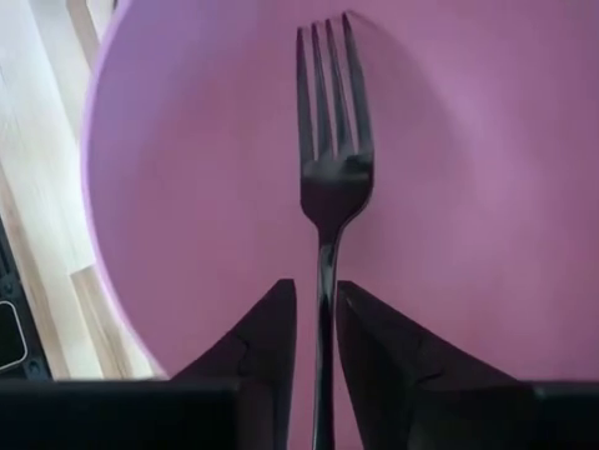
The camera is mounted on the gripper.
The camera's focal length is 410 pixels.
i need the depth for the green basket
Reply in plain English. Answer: The camera can't see the green basket from here.
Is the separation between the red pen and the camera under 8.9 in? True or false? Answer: There isn't a red pen in this view.
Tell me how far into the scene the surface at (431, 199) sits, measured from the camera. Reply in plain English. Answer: Approximately 6 in.
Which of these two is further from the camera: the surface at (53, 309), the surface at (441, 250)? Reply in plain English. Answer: It's the surface at (53, 309).
